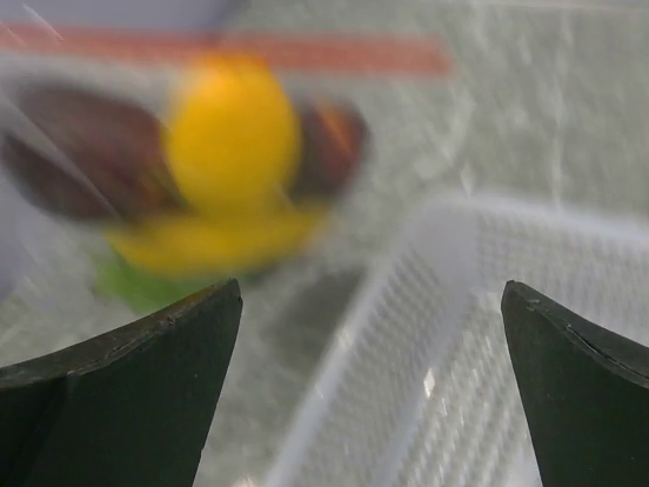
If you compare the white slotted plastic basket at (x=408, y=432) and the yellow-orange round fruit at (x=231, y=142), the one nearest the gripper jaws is the yellow-orange round fruit.
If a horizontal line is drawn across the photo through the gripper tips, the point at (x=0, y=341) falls below it.
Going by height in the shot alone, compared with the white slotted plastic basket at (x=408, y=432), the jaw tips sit higher.
